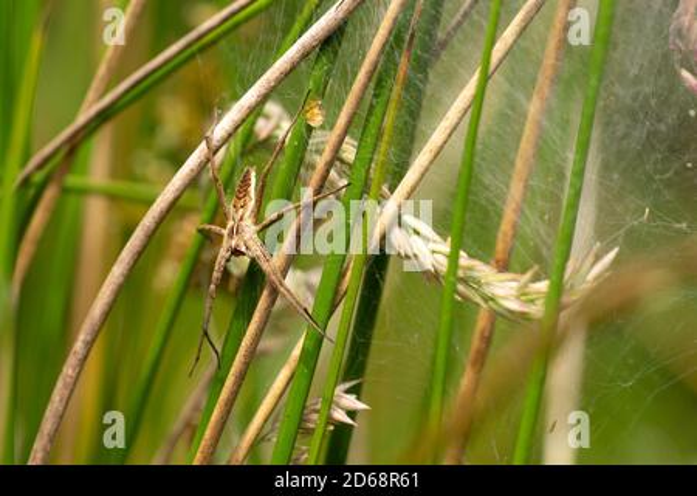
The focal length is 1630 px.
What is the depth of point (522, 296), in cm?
21.4
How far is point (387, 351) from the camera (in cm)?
24.5
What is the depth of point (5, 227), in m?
0.25
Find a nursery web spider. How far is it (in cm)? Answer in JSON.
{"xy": [247, 234], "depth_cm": 21.5}
